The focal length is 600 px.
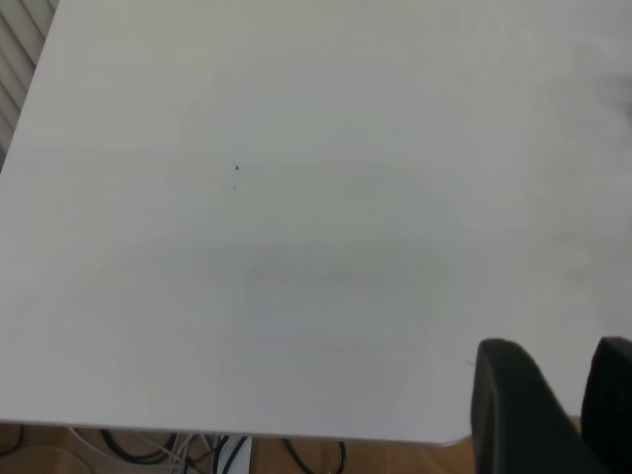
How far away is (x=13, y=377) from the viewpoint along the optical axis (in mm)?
475

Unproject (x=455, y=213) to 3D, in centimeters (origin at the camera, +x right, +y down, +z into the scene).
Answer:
(11.7, -2.7, 53.1)

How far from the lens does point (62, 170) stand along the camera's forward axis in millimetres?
563

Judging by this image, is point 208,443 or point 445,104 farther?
point 208,443

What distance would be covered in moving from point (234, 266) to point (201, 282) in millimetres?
30

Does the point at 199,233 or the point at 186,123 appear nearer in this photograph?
the point at 199,233

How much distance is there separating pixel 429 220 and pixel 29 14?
49.0cm

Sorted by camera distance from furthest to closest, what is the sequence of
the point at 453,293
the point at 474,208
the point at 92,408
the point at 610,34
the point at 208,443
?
the point at 208,443
the point at 610,34
the point at 474,208
the point at 453,293
the point at 92,408

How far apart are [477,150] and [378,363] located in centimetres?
22.4

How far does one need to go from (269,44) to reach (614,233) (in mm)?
376

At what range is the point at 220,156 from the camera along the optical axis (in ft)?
1.85

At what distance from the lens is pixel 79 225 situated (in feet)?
1.76

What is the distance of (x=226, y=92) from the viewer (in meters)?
0.60

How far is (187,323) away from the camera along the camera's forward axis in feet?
1.61

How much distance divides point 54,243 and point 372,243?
27.5 centimetres

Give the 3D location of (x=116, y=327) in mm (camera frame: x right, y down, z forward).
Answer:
(-167, 67, 492)

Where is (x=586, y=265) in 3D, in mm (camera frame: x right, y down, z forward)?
(218, 17, 506)

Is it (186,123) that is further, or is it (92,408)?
(186,123)

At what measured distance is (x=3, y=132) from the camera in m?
0.64

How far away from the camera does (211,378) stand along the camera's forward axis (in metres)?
0.47

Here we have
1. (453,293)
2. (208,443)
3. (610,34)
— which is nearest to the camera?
(453,293)

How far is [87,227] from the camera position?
53.4 centimetres

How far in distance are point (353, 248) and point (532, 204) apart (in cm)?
16.3
